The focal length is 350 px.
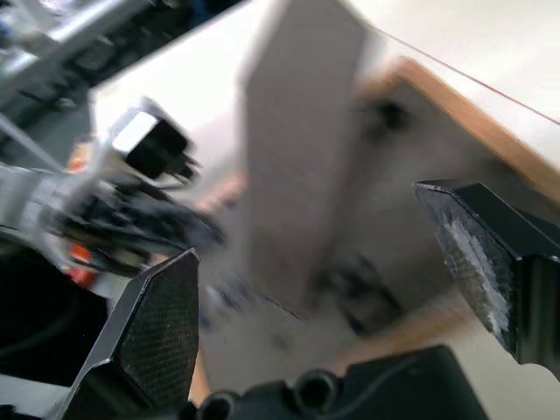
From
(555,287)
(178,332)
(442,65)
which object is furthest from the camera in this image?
(442,65)

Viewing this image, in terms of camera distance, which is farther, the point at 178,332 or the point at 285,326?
the point at 285,326

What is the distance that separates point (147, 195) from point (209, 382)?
0.125m

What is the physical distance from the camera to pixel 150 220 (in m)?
0.225

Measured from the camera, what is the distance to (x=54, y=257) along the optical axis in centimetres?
23.9

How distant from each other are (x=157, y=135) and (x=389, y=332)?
186 millimetres

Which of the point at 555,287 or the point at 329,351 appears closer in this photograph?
the point at 555,287

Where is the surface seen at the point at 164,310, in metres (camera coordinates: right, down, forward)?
(-0.027, 0.024, 0.082)

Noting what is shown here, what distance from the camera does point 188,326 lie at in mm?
93

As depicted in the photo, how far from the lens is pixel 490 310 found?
73mm

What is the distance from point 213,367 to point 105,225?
0.114 metres

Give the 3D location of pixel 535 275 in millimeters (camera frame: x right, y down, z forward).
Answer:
(46, 12, 60)

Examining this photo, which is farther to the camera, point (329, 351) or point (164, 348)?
point (329, 351)

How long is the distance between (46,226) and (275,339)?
0.561 ft

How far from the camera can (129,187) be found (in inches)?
8.87

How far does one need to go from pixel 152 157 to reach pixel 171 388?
0.179 metres

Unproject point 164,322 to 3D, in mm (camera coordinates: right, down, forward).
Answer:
(-26, 27, 81)

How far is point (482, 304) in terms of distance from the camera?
0.251ft

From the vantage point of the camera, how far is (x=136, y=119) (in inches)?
8.86

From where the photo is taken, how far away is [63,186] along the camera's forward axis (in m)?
0.231

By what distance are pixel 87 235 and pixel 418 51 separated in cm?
38.9

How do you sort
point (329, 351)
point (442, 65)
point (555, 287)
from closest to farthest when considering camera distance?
point (555, 287)
point (329, 351)
point (442, 65)

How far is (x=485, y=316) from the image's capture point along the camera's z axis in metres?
0.077
